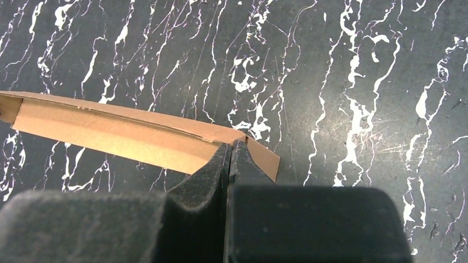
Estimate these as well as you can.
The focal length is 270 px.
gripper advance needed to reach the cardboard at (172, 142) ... 17 millimetres.
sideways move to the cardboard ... Left: 39 millimetres.
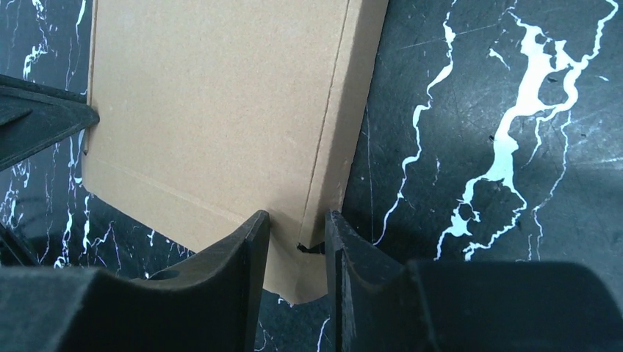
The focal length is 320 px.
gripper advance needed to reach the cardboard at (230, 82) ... 59 millimetres.
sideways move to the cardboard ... Left: 33 millimetres.
